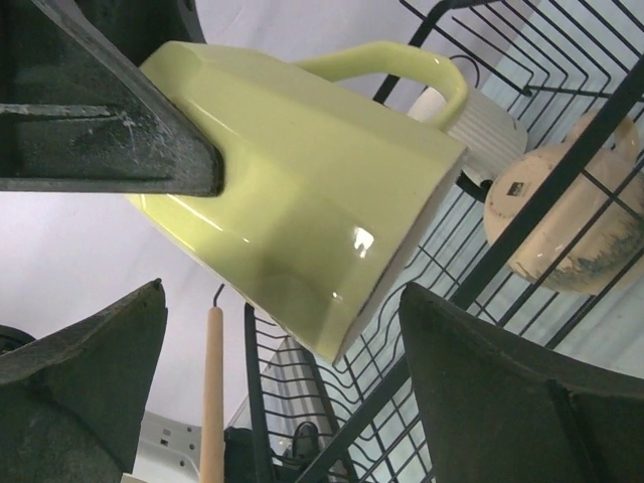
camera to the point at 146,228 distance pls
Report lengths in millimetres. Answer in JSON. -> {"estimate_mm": 657}
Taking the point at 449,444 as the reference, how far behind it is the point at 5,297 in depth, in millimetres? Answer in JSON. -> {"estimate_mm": 534}
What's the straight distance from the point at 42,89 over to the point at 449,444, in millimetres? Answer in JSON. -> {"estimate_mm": 151}
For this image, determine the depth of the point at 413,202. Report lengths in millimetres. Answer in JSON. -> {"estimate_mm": 109}
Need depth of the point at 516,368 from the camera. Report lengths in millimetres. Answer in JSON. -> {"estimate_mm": 82}
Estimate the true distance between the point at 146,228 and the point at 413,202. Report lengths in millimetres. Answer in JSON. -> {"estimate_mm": 622}
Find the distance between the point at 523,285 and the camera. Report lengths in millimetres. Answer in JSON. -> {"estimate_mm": 413}
